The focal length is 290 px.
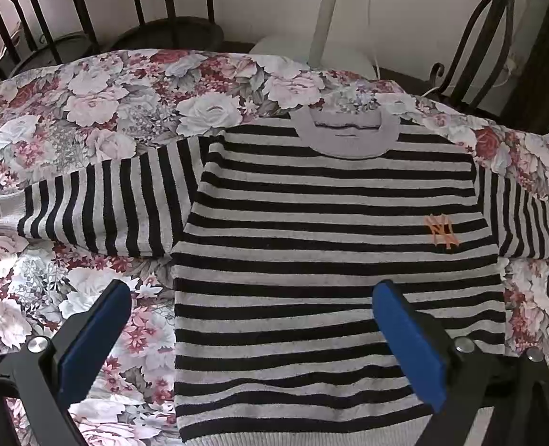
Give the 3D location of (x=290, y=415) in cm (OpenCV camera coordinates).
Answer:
(1.8, 17.2, 22.2)

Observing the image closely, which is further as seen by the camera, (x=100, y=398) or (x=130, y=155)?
(x=130, y=155)

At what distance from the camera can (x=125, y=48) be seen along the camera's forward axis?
2.184 ft

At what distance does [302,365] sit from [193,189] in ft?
0.784

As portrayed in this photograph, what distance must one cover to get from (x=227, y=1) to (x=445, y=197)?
0.791m

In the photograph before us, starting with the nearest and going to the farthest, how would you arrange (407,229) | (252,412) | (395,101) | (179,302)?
(252,412)
(179,302)
(407,229)
(395,101)

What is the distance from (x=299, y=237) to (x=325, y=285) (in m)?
0.064

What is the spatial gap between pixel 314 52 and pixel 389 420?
0.733 m

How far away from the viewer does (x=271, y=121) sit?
0.405 m

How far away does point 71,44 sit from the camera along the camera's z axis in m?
0.686

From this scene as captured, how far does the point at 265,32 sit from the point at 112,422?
986 mm

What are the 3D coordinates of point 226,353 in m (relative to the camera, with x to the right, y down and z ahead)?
(-0.047, 0.135, 0.280)

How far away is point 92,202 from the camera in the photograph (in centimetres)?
32.3

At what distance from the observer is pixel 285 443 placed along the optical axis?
20.3cm

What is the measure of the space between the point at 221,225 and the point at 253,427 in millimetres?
227

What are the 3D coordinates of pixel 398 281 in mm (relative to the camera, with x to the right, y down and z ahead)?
(149, 72, 328)

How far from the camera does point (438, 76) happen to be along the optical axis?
0.712 meters

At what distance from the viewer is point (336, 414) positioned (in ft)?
0.786

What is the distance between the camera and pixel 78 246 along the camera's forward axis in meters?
0.318

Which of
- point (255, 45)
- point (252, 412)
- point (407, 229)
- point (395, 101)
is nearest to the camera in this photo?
point (252, 412)

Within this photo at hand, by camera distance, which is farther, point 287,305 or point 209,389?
point 287,305

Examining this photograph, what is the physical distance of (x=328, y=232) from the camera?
35.1 cm

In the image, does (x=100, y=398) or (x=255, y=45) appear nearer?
(x=100, y=398)
